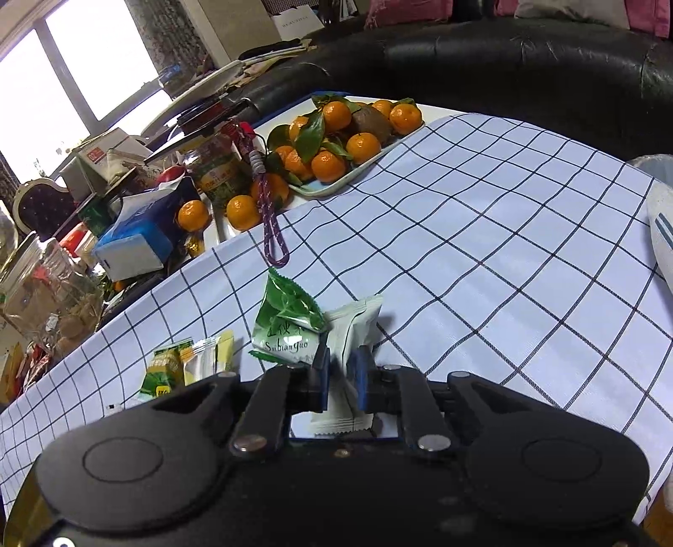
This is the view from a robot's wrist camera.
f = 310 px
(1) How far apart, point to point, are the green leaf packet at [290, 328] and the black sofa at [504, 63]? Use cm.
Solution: roughly 69.3 cm
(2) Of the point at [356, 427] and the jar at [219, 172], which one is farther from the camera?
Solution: the jar at [219, 172]
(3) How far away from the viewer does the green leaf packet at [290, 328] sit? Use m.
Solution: roughly 0.157 m
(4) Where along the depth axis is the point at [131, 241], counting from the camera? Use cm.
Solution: roughly 30.3 cm
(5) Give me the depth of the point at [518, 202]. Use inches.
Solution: roughly 8.8 in
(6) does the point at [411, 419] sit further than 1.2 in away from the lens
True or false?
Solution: true
